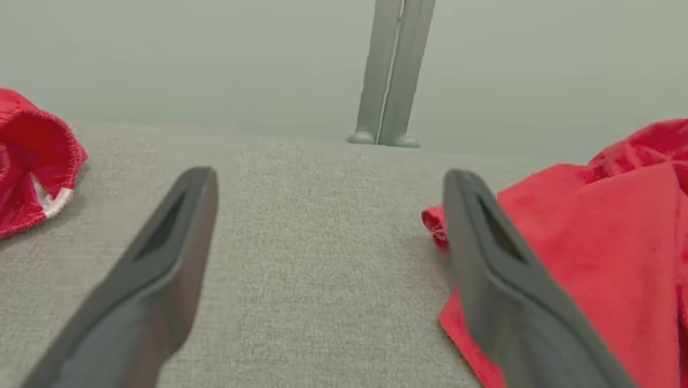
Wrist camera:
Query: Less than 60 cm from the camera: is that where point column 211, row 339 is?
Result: Yes
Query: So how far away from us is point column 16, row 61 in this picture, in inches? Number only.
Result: 27.7
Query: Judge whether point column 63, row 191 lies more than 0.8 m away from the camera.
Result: No
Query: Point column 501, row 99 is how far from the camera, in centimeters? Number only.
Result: 79.4
